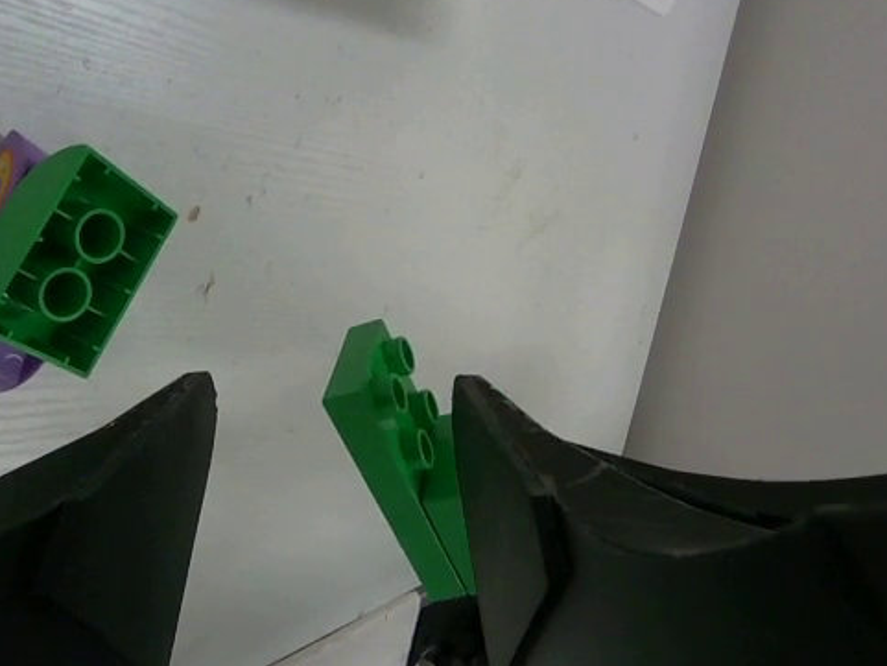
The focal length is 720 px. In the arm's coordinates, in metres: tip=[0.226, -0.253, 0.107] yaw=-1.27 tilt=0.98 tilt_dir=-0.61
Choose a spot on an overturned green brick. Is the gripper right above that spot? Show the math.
Overturned green brick: at (72, 261)
Going straight down, the gripper lands at: (342, 385)
Error right in the image: about -0.020 m
Error up in the image: about 0.020 m
Image right, in the arm's axes = (cos(yaw), sin(yaw)) = (cos(-1.27), sin(-1.27)) = (0.296, -0.955)
Image up, in the arm's axes = (-sin(yaw), cos(yaw)) = (0.955, 0.296)
Move = error right * image right + error up * image up = -0.020 * (0.296, -0.955) + 0.020 * (0.955, 0.296) = (0.013, 0.025) m
New position = tip + move = (0.226, -0.253) + (0.013, 0.025) = (0.239, -0.228) m
Distance to move = sqrt(0.013^2 + 0.025^2) = 0.028 m
Lined up (within 0.02 m)? 0.028 >= 0.02, so no
